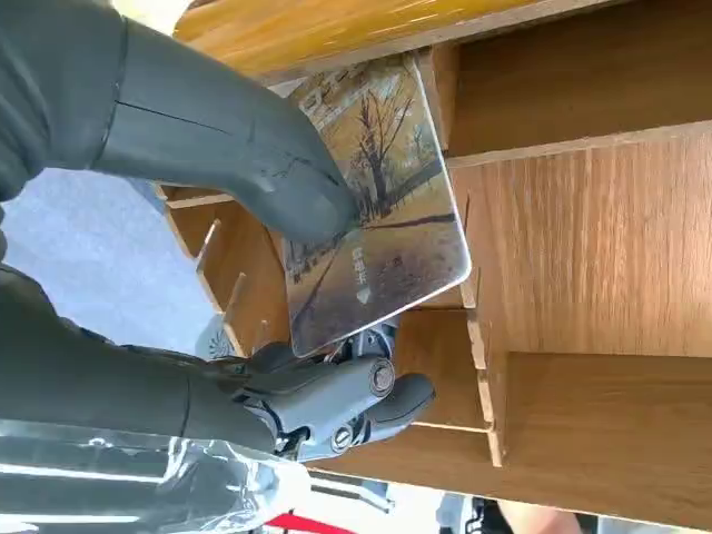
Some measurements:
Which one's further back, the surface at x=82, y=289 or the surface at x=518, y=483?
The surface at x=82, y=289
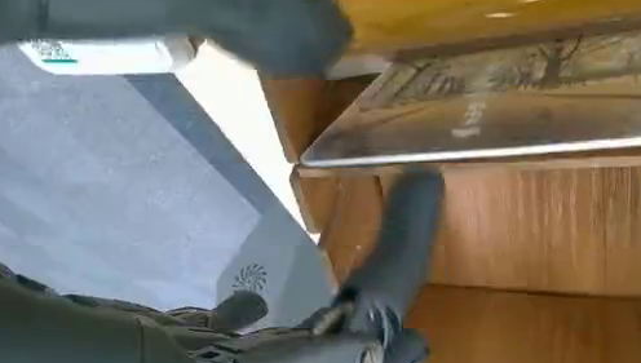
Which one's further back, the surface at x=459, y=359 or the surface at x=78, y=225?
The surface at x=78, y=225
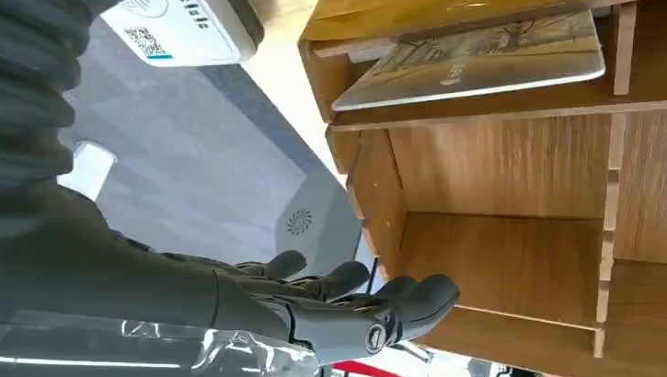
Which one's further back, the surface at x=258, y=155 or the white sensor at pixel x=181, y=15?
The surface at x=258, y=155
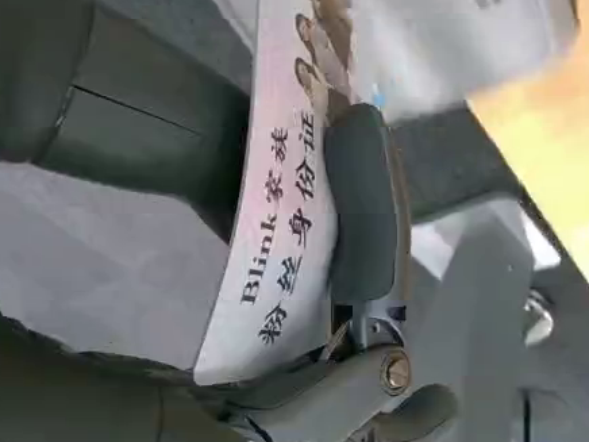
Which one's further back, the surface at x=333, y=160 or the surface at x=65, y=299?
The surface at x=65, y=299
